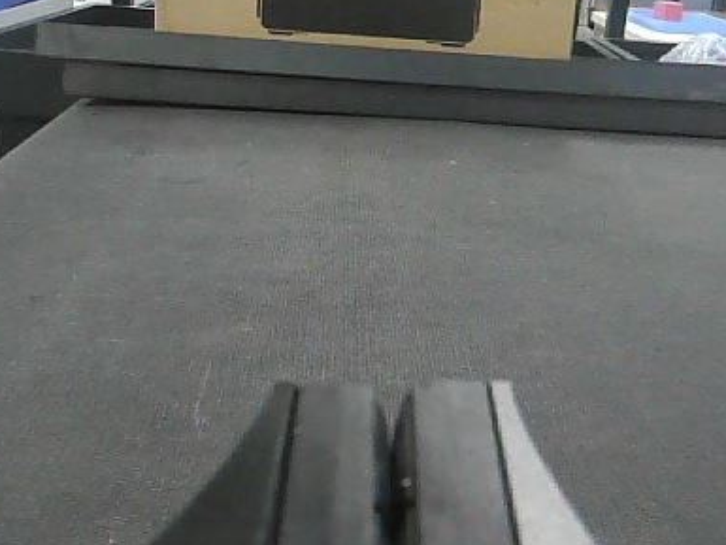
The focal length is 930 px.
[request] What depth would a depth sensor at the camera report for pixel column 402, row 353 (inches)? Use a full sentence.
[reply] Pixel column 402, row 353 lies at roughly 19.7 in from the camera.
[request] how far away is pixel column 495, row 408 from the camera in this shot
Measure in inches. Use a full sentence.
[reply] Pixel column 495, row 408 is at a depth of 4.2 in.
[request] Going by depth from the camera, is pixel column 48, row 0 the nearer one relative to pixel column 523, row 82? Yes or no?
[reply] no
